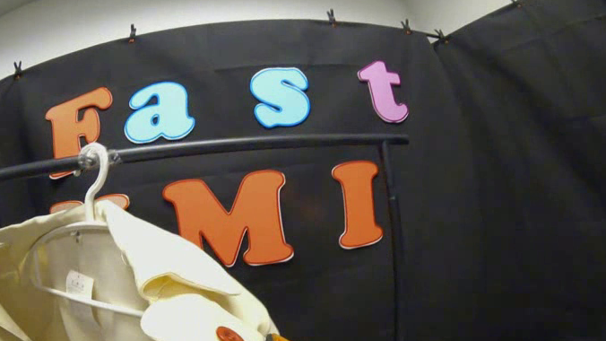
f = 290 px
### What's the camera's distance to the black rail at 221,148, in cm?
31.5 centimetres

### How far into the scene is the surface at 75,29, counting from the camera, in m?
0.817 metres

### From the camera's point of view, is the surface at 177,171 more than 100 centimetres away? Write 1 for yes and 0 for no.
0

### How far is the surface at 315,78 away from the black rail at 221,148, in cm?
75.4 centimetres

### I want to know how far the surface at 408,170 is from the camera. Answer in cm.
99.6 centimetres

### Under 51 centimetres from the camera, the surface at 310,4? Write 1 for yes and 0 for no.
0

